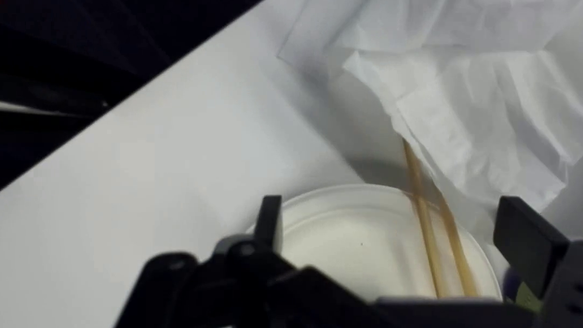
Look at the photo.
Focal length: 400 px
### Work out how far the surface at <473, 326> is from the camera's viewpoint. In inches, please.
roughly 3.4 in

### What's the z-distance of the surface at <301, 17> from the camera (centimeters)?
roughly 21.2 cm

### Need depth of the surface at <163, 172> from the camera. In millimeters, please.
roughly 214 mm

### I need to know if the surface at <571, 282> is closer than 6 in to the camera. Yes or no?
yes

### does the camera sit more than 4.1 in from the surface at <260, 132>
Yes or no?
yes

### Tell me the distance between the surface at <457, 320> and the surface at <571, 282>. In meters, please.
roughly 0.029 m

